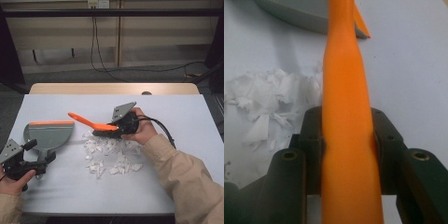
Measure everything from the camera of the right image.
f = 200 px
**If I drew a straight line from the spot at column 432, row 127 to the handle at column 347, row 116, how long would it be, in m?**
~0.150 m

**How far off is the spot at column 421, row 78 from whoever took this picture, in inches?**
About 8.8 in.

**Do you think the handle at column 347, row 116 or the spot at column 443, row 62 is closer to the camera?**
That would be the handle at column 347, row 116.

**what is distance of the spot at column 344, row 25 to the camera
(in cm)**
It's about 8.6 cm away.

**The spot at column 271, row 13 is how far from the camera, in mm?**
The camera is 218 mm from the spot at column 271, row 13.

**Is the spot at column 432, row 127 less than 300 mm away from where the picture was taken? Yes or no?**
yes

